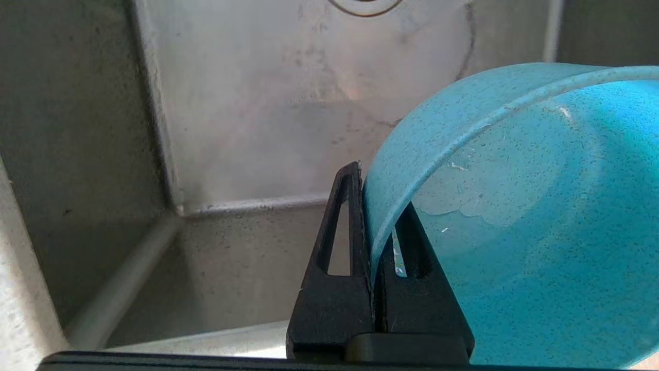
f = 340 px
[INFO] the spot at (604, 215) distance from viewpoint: 16 centimetres.
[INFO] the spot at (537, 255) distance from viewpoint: 17 centimetres.
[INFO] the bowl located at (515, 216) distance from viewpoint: 17 centimetres.
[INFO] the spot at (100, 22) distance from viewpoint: 28 centimetres.
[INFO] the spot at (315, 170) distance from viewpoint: 41 centimetres.
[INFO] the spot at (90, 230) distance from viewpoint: 24 centimetres.
